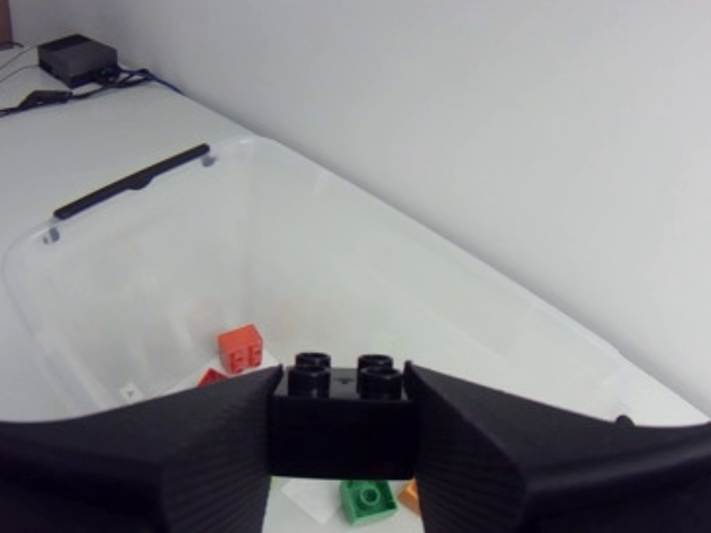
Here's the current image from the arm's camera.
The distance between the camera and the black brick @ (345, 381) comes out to 9.9 centimetres.
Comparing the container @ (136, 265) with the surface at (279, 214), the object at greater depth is the surface at (279, 214).
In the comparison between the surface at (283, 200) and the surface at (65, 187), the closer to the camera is the surface at (283, 200).
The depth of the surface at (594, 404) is 19.5 centimetres.
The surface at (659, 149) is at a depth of 33.9 centimetres.
